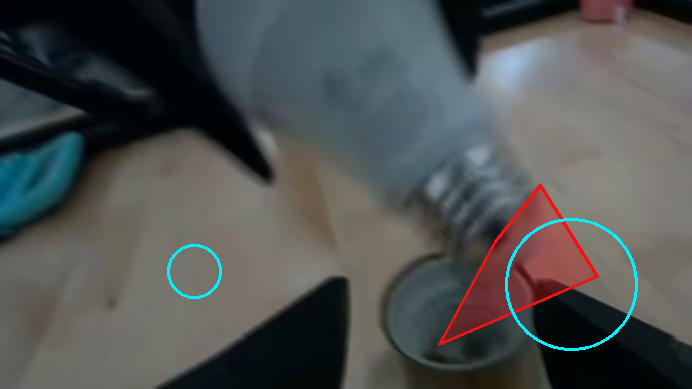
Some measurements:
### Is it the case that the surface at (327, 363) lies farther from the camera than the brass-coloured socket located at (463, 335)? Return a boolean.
false

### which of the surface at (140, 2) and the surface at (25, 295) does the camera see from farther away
the surface at (25, 295)

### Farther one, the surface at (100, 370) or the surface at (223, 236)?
the surface at (223, 236)

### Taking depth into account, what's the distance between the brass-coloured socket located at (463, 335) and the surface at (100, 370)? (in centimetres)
approx. 20.3 cm

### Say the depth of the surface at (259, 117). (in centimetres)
approx. 12.1 cm

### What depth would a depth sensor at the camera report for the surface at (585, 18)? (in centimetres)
approx. 45.2 cm

